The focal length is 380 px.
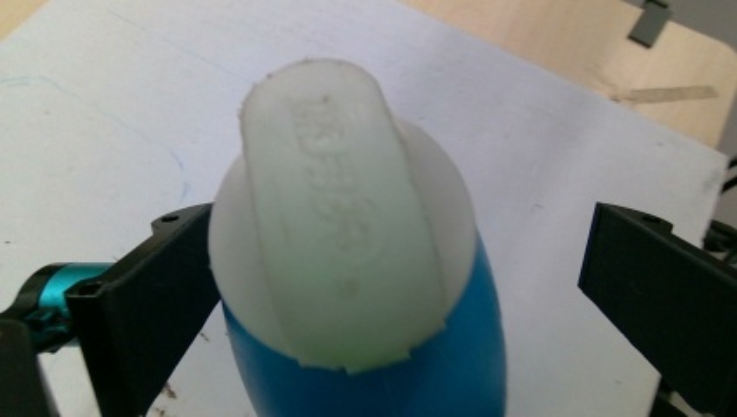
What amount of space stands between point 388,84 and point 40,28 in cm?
27.3

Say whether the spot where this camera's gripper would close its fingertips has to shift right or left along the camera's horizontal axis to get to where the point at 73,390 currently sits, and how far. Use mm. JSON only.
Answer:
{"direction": "left", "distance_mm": 176}

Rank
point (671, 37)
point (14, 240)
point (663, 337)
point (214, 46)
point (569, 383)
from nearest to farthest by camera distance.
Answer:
point (663, 337) → point (569, 383) → point (14, 240) → point (214, 46) → point (671, 37)

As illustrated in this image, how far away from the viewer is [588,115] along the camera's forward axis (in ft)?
0.872

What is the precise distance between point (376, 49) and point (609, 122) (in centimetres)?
17.5

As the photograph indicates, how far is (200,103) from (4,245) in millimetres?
152

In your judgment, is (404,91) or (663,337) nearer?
(663,337)

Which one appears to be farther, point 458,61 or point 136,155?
point 458,61

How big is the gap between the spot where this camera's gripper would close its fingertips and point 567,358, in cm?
16.6

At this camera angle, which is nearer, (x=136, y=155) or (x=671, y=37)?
(x=136, y=155)

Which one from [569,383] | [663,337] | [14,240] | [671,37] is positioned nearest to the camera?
[663,337]

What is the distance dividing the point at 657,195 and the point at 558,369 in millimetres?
134

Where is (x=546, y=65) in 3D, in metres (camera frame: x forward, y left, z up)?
(0.303, -0.143, 0.116)

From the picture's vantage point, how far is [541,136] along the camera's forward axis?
10.23 inches

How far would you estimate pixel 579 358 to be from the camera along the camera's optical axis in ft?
0.706

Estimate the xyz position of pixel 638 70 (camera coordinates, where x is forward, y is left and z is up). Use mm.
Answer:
(301, -218, 112)

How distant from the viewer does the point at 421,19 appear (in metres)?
0.292

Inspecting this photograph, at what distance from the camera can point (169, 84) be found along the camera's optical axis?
0.900 feet

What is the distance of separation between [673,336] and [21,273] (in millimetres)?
317

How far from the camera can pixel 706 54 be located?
0.306 meters

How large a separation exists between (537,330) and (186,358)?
0.670ft

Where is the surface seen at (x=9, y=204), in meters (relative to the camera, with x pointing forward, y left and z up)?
(0.246, 0.236, 0.003)

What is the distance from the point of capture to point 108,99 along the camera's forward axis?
27.1 centimetres

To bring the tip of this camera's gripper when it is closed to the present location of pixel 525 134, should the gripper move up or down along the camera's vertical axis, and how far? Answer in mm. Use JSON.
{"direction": "up", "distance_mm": 59}

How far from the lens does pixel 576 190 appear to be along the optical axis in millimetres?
247

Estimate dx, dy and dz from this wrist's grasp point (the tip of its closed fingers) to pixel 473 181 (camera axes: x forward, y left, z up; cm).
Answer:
(13.5, -6.0, 2.5)

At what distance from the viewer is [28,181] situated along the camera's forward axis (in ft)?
0.824
